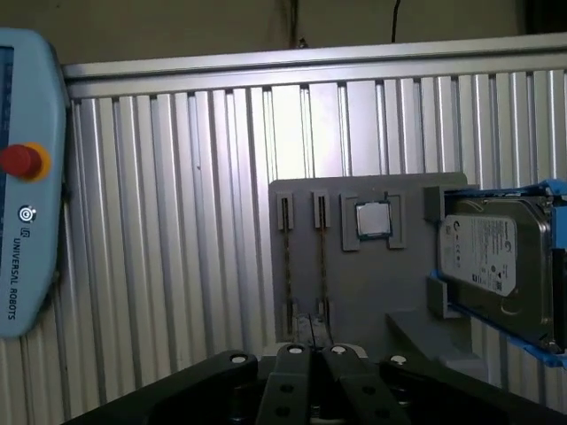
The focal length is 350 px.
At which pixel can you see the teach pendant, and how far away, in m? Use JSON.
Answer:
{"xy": [27, 177], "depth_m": 0.326}

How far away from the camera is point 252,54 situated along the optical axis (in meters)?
0.362

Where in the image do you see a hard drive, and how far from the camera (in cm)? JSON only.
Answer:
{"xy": [496, 257], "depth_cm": 26.4}

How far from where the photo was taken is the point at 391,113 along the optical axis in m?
0.365

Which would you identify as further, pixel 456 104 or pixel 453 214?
pixel 456 104

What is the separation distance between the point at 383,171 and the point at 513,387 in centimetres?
27.5

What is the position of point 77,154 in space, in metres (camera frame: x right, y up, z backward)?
(-0.216, 0.064, -0.363)

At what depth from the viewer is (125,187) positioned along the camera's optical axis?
0.366 metres

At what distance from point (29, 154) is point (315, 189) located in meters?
0.266

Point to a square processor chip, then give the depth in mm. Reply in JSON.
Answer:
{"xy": [372, 220], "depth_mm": 350}

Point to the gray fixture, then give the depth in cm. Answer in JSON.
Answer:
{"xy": [354, 293], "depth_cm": 36.4}

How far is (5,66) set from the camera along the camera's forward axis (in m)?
0.325

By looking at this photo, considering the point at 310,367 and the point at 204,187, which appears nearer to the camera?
the point at 310,367

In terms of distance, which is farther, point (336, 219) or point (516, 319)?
point (336, 219)

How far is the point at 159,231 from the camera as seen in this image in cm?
36.6

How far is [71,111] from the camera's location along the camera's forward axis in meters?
0.362

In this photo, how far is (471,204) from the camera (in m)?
0.294

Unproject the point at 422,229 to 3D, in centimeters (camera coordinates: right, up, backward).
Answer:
(14.3, -1.4, -36.2)

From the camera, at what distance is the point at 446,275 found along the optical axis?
342 mm

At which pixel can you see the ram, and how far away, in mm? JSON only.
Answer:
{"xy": [285, 260], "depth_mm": 361}

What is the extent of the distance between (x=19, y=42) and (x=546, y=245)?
0.461 m

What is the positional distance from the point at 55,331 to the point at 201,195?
0.212 meters
